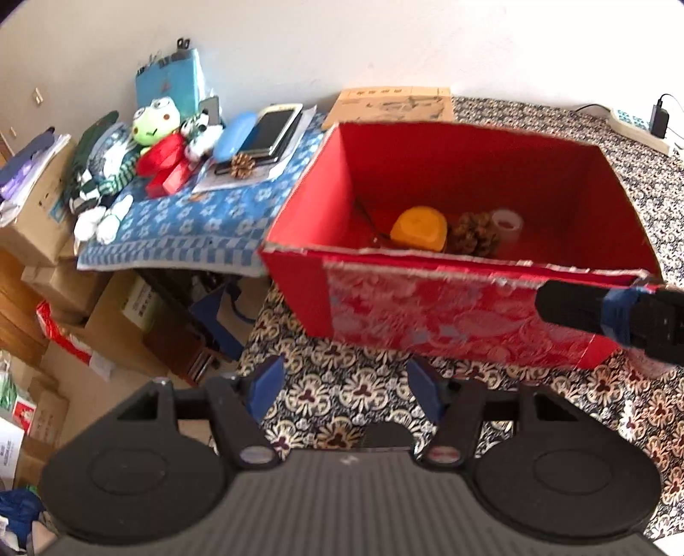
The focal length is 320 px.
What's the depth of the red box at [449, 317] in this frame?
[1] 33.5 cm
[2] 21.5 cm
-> 2
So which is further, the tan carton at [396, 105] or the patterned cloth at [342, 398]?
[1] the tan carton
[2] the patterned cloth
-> 1
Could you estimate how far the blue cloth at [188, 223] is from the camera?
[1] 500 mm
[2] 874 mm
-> 1
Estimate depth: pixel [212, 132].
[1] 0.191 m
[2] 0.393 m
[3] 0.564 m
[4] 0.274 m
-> 3
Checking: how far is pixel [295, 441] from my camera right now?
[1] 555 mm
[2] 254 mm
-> 2
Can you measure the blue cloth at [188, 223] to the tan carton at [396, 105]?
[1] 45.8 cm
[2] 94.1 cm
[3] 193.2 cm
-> 1
